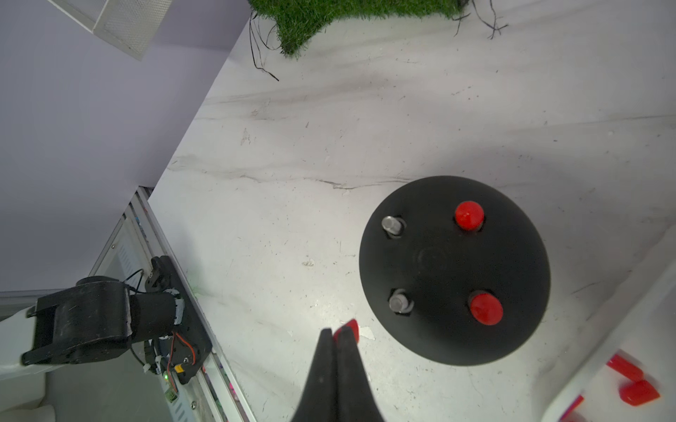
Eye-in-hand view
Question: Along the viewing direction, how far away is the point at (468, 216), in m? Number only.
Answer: 0.12

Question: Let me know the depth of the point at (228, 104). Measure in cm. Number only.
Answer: 45

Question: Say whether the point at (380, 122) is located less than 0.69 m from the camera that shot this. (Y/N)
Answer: Y

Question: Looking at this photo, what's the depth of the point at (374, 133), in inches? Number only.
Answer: 11

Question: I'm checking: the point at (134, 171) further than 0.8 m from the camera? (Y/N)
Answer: N

